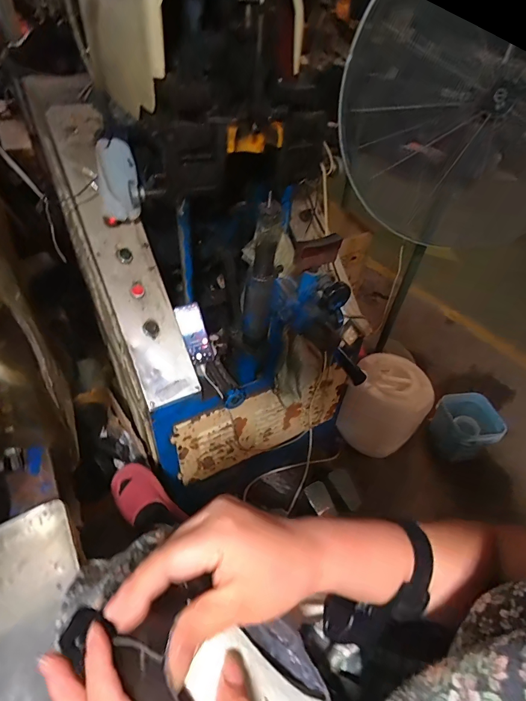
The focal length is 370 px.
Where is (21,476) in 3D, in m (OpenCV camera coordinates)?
(-0.416, 0.218, 0.640)

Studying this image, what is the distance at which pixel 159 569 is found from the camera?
8.89 inches

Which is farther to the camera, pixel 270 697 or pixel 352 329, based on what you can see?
pixel 352 329

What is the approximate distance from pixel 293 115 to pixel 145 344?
56.4cm

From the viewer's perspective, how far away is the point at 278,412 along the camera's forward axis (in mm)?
1100

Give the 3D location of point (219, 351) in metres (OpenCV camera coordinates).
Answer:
(-0.118, 0.002, 1.004)

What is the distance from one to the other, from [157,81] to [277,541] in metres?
0.75

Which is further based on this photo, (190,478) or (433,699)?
(190,478)

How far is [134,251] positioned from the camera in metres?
0.87

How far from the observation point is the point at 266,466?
4.616 ft

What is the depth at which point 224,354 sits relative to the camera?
3.294ft

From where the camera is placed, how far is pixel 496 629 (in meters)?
0.25

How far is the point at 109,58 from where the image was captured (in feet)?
2.78

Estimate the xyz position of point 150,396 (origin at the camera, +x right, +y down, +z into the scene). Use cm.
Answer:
(-25.4, 10.4, 83.8)

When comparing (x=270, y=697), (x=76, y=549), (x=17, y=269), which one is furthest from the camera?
(x=17, y=269)

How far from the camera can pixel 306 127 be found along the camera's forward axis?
0.75 metres

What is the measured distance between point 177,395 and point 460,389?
1733 millimetres

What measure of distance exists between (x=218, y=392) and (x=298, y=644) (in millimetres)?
671

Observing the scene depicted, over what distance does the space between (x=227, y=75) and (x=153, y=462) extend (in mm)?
923

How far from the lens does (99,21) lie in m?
0.82

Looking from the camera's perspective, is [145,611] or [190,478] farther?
[190,478]

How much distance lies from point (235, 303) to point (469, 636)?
934 millimetres

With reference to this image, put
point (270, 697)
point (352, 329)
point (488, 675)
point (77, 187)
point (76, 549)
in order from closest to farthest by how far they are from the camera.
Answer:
point (488, 675) < point (270, 697) < point (76, 549) < point (77, 187) < point (352, 329)
